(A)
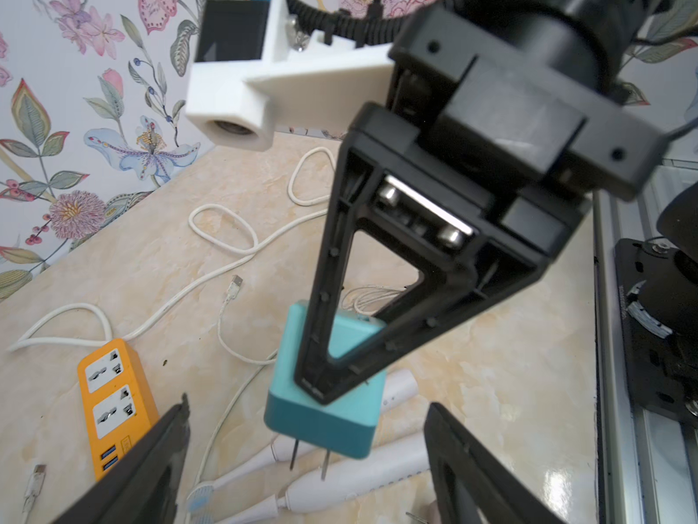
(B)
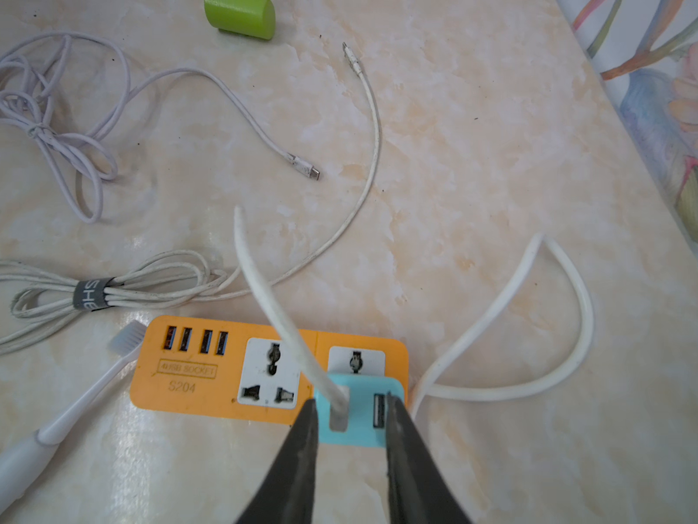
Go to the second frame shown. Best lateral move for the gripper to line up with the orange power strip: left.
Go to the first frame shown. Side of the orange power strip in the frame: left.
